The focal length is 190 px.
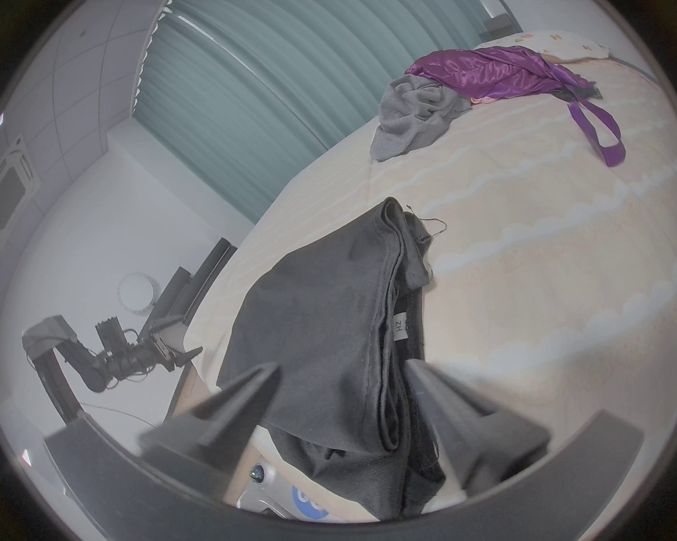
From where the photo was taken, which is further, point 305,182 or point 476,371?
point 305,182

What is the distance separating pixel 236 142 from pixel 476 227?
2.287 m

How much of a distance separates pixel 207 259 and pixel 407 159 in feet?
8.249

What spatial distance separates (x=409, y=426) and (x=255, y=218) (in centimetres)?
283.6

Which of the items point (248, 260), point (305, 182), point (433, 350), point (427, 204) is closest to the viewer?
point (433, 350)

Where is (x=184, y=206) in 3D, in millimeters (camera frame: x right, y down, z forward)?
(-1964, -817, 1884)

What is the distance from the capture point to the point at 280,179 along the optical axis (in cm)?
188.2

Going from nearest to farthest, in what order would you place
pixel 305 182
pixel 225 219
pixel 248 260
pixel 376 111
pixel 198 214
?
pixel 248 260 < pixel 305 182 < pixel 376 111 < pixel 198 214 < pixel 225 219

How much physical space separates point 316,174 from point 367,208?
619 mm

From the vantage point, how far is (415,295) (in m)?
0.131

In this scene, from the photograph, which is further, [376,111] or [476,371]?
[376,111]

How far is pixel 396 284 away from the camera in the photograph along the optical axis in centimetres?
13.3

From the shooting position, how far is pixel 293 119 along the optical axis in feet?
4.351

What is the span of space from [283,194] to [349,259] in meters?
1.189

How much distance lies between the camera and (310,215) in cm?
41.8

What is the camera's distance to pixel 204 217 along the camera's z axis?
2053 mm

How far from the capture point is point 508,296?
86 millimetres

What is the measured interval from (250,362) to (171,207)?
2.933 metres

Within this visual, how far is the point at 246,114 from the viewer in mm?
1323

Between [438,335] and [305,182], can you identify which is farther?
[305,182]

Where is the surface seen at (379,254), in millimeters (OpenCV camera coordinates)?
(35, -14, 158)

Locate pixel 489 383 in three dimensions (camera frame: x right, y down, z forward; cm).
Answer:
(7.6, 5.7, 6.9)

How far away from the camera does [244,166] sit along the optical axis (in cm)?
180.6
